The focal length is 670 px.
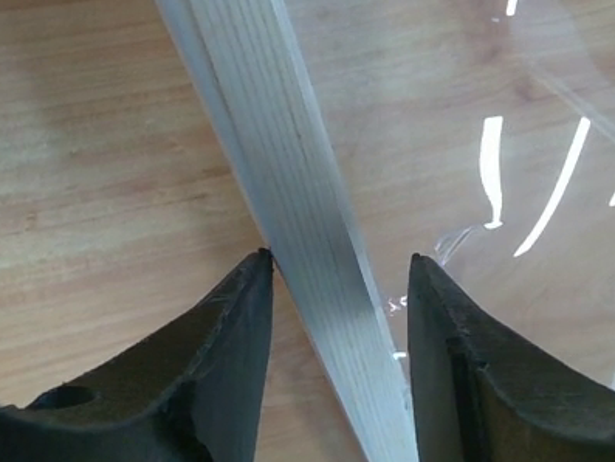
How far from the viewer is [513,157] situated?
0.682 feet

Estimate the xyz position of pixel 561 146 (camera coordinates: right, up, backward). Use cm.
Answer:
(8.3, 2.7, -21.2)

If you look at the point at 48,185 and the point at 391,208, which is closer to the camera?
the point at 48,185

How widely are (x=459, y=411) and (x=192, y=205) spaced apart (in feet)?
0.368

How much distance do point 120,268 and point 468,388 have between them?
4.93 inches

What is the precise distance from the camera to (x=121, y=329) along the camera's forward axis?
197 millimetres

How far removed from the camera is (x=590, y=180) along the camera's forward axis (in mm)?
224

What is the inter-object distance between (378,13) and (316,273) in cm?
6.8

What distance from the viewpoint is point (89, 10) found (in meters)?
0.147

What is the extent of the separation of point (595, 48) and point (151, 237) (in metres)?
0.142

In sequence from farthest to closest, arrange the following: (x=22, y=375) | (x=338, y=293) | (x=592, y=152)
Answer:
(x=592, y=152) → (x=22, y=375) → (x=338, y=293)

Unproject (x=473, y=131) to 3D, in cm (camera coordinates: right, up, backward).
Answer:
(5.0, 3.0, -19.7)

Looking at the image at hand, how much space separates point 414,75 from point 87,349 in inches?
4.75

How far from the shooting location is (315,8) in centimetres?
16.3

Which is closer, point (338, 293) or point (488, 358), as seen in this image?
point (488, 358)

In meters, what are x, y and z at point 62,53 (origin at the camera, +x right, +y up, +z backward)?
(-0.055, 0.040, -0.151)

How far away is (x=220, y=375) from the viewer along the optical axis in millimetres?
87

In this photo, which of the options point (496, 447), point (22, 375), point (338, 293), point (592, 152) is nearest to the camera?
point (496, 447)

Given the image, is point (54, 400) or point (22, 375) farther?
point (22, 375)

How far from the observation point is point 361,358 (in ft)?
0.612

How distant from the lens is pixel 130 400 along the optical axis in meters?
0.074

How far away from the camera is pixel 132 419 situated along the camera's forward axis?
0.063m

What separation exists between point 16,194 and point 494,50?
132mm
